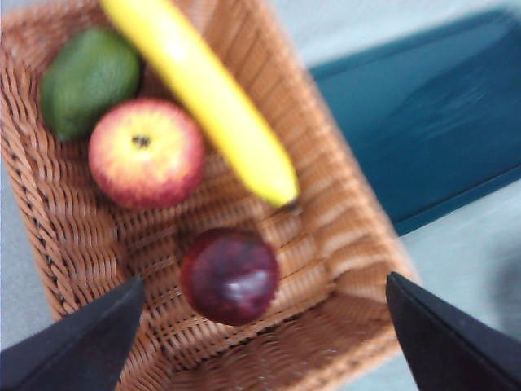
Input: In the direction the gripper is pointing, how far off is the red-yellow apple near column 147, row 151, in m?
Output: 0.108
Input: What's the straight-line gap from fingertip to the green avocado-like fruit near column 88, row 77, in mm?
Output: 197
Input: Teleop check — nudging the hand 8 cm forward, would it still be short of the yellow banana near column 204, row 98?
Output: Yes.
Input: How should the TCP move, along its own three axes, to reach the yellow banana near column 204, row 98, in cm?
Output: 4.4 left; 4.5 up; 16.0 forward
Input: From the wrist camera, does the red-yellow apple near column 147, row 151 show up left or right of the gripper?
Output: left
